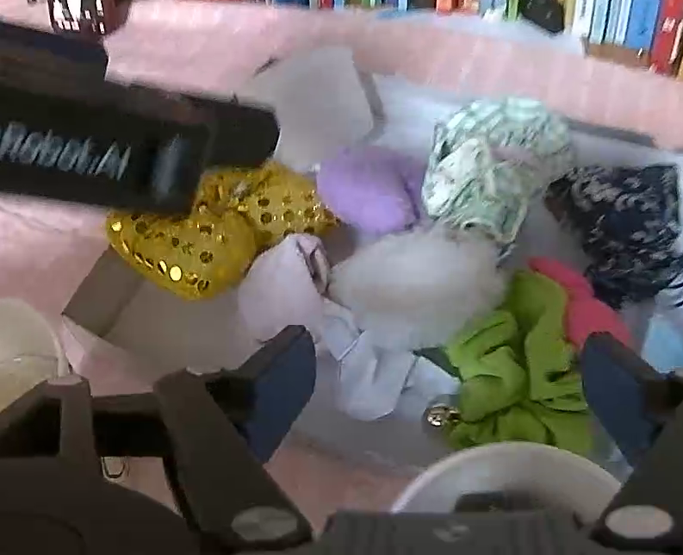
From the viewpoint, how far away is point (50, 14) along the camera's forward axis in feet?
1.71

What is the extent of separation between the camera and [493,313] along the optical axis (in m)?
0.25

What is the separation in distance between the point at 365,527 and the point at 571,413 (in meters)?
0.20

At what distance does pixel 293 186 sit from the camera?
1.044 ft

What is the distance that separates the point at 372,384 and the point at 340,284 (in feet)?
0.15

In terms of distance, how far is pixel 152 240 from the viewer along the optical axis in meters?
0.29

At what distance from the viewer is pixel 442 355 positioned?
0.27 m

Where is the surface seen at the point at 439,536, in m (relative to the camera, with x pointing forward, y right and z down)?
(0.058, 0.009, 0.025)

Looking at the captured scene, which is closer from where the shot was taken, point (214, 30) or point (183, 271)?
point (183, 271)

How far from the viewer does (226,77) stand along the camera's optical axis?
1.477 ft

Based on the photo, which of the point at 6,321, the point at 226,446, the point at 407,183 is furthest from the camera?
the point at 407,183

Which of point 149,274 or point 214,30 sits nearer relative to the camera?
point 149,274

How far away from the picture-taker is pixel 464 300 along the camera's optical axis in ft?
0.80

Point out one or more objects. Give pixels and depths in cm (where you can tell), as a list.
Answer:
- white fluffy pom [415, 278]: 24.8 cm
- gold sequinned pouch [195, 231]
- lime green scrunchie [523, 369]: 24.1 cm
- dark navy patterned scrunchie [626, 214]: 29.5 cm
- pale green printed scrunchie [497, 162]: 26.1 cm

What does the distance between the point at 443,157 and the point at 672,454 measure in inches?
9.12

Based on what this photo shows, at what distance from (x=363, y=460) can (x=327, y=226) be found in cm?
11.8

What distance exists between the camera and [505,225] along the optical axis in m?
0.26

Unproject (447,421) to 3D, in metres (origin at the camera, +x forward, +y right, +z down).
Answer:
(0.261, 0.042, 0.060)
